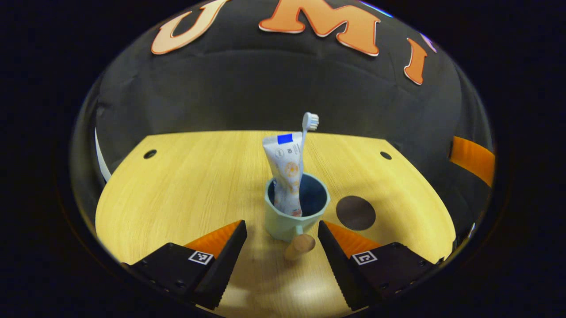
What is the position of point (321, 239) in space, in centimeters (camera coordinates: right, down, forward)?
(4.3, 9.8, 12.8)

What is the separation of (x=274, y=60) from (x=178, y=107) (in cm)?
36.0

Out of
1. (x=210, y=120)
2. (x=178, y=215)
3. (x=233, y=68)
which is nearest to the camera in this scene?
(x=178, y=215)

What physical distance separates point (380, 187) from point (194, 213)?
480 mm

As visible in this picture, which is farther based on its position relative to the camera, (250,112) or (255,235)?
(250,112)

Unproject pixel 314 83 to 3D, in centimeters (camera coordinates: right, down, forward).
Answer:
(9.6, -26.6, 35.7)

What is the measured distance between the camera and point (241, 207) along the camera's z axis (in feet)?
0.824

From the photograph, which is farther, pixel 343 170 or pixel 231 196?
pixel 343 170

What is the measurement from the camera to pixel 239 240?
0.116m

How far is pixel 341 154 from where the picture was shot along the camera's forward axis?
44.7 centimetres

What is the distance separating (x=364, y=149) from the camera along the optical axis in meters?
0.492

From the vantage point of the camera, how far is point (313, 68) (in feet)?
1.044

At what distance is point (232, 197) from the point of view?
0.883 ft

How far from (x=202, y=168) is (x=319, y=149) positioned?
36.1 centimetres

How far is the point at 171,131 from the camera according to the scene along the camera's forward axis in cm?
41.5

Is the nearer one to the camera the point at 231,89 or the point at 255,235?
the point at 255,235

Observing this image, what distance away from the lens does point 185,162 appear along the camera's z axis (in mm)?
335

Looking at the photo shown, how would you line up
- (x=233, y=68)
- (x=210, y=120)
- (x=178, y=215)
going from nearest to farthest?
(x=178, y=215) → (x=233, y=68) → (x=210, y=120)

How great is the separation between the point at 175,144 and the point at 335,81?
0.587m

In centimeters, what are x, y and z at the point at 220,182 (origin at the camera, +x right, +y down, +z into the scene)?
(-14.5, 5.8, 29.9)

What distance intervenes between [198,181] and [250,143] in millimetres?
216

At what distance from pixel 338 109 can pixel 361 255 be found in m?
0.487

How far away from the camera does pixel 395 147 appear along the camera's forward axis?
61.3cm
